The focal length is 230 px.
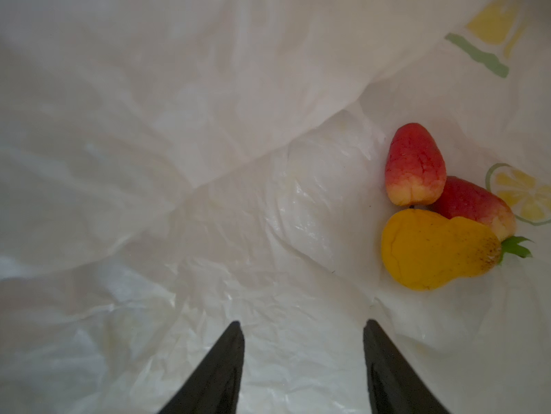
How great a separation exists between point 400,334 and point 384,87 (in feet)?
0.785

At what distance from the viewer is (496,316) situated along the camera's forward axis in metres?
0.202

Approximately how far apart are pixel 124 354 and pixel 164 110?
20.0 cm

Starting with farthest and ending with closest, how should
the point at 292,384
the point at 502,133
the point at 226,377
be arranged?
1. the point at 502,133
2. the point at 292,384
3. the point at 226,377

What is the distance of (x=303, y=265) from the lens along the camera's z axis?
0.212 m

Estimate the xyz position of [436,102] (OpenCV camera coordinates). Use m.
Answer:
(0.185, -0.112, 0.243)

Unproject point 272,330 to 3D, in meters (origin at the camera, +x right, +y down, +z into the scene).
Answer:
(-0.001, 0.099, 0.202)

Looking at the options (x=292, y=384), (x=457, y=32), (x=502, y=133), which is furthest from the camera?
(x=457, y=32)

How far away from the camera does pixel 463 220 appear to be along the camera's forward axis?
15.4 cm

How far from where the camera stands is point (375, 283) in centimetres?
20.8

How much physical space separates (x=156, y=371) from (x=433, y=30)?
0.439 metres

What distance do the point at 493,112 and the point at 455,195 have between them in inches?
5.61

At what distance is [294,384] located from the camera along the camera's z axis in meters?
0.195

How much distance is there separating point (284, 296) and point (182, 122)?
184 millimetres

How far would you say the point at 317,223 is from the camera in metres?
0.219

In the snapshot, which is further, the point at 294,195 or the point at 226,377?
the point at 294,195

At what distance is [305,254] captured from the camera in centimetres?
21.4

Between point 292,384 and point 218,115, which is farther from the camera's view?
point 218,115

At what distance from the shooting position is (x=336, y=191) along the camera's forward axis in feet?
0.736

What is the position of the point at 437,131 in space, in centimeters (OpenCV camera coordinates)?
(18.1, -7.8, 23.6)

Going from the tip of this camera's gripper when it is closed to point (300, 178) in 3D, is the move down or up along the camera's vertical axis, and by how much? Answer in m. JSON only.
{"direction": "up", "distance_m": 0.075}

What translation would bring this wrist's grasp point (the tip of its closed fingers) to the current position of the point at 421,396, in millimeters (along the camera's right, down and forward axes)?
(27, -3, -38)

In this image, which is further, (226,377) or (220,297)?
(220,297)

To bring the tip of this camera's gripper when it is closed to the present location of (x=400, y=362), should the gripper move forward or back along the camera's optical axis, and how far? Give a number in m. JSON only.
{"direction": "back", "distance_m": 0.027}

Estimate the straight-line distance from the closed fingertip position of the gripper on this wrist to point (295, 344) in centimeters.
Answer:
12.2

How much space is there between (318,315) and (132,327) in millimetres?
151

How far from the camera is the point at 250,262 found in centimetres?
21.3
